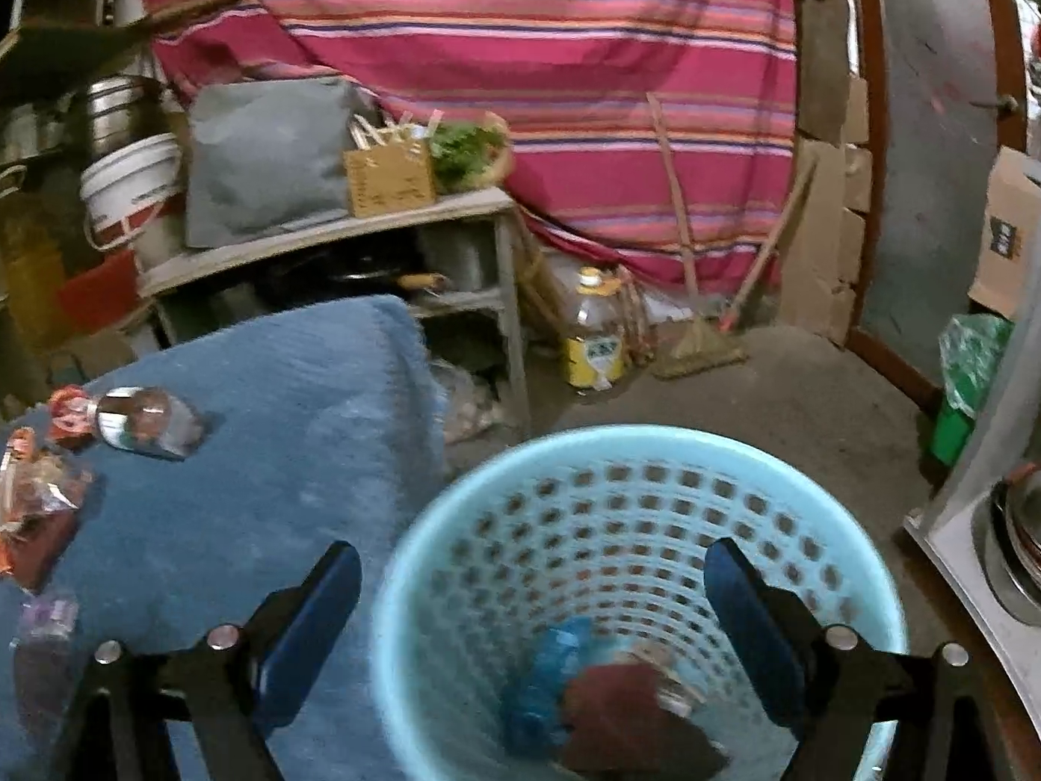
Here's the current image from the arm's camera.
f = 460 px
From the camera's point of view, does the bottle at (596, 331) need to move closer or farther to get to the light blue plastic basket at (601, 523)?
closer
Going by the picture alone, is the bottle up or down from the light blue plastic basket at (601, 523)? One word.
up
